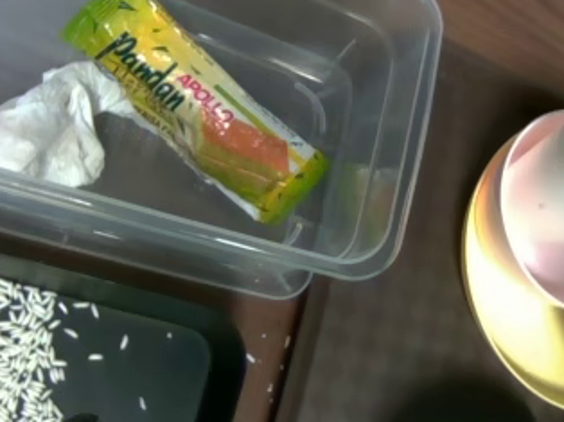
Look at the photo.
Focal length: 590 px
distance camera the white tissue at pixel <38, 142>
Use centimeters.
24.7 centimeters
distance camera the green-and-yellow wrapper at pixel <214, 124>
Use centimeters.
28.9 centimeters
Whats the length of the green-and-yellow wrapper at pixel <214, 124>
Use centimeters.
13.2 centimeters
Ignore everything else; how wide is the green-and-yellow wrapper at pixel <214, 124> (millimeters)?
44 millimeters
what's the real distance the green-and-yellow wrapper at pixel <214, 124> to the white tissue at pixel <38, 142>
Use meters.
0.079 meters
